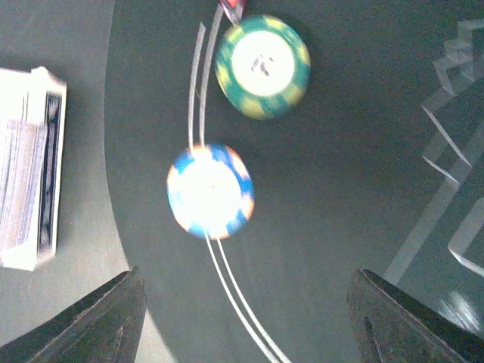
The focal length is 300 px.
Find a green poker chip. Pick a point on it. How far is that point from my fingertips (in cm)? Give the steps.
Where the fingertips would meet: at (247, 285), depth ≈ 9.6 cm
Green poker chip: at (262, 63), depth ≈ 12.9 cm
Ahead = object depth - fingertip depth = 12.9 - 9.6 = 3.3 cm
Right of the fingertips ≈ 0.8 cm
Down from the fingertips ≈ -8.5 cm
Total distance = √(ahead² + right² + down²) = √(3.3² + 0.8² + (-8.5)²) = 9.2 cm
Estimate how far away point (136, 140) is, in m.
0.148
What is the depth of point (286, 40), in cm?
12.8
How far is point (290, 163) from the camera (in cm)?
14.8
